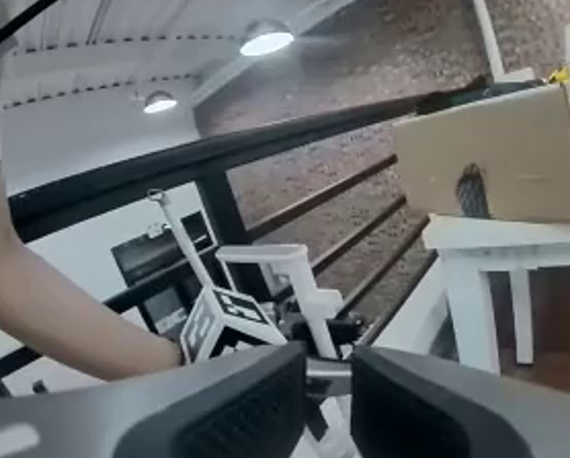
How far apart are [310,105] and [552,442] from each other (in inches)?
148.54

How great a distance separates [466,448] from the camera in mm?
46

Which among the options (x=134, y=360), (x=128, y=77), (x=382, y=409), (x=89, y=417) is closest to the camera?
(x=89, y=417)

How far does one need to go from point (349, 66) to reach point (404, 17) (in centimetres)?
78.4

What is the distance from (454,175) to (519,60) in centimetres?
247.9

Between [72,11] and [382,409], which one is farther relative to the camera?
[72,11]

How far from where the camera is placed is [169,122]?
4711 mm

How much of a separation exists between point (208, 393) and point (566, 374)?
1315 millimetres

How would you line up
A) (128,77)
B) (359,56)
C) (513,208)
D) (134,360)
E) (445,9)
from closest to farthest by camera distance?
(134,360)
(513,208)
(445,9)
(359,56)
(128,77)

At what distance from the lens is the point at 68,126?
3.795m

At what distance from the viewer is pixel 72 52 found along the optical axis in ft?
9.136

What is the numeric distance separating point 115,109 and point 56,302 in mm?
4870

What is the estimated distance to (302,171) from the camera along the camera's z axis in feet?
12.324

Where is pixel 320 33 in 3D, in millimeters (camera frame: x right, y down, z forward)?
(359, -2206, 3103)

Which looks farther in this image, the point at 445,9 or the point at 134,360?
the point at 445,9

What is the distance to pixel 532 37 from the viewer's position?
5.587 ft

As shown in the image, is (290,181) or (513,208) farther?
(290,181)

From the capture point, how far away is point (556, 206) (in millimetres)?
300

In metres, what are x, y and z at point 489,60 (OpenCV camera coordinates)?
(1.651, -1.374, 1.985)

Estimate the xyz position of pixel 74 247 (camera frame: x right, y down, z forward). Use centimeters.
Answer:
(-261.4, 26.5, 358.3)

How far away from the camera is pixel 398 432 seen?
70 millimetres

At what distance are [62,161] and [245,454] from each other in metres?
4.920

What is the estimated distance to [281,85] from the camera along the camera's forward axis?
3.729m
